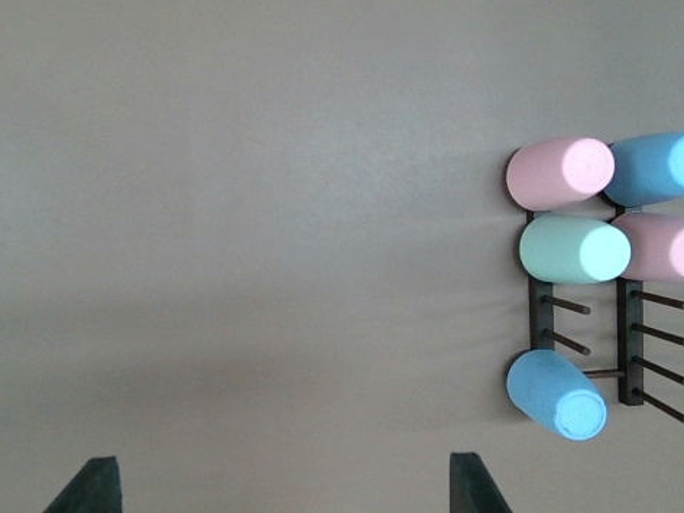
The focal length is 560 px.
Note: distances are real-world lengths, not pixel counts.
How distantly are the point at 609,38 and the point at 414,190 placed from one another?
0.28 meters

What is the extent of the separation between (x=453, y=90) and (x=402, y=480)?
46.2 cm

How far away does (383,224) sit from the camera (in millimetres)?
644

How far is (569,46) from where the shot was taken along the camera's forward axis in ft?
2.10

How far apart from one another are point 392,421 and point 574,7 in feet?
1.70

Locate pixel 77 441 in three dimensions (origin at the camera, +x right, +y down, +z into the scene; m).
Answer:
(-0.311, 0.218, 0.641)

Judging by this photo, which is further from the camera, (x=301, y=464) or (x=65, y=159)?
(x=301, y=464)

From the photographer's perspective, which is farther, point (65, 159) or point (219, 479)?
point (219, 479)

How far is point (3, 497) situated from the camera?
2.104 ft

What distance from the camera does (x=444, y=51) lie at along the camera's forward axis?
0.63 meters

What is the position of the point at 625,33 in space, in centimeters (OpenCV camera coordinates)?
(32.2, -25.3, 64.4)

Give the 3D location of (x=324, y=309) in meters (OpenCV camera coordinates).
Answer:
(-0.020, 0.062, 0.647)

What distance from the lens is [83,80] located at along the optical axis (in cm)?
60.8

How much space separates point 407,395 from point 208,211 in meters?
0.31

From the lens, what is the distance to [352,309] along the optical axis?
0.65 metres

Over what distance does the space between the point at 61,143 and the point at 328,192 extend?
0.30 metres

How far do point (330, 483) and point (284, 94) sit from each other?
18.00 inches

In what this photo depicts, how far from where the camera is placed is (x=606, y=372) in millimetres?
669

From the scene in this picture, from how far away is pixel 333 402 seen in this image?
65.8 centimetres

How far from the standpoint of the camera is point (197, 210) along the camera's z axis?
627mm
